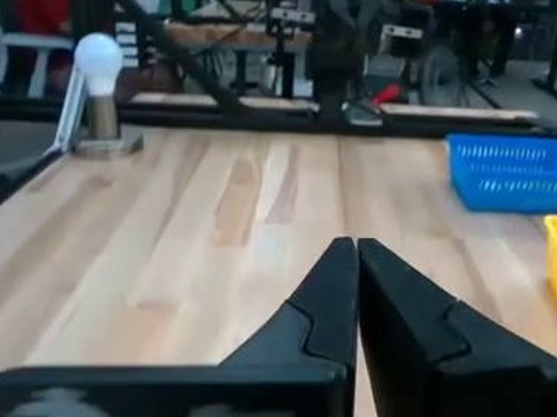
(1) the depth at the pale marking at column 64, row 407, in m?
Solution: Around 0.036 meters.
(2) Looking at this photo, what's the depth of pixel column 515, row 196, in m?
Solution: Around 0.533 meters.
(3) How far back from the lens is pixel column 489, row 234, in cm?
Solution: Around 50.8 centimeters.
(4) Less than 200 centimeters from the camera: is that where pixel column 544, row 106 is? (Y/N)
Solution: N.
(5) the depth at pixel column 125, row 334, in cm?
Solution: Around 38.0 centimeters.
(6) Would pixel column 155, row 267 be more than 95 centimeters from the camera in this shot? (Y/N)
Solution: N.
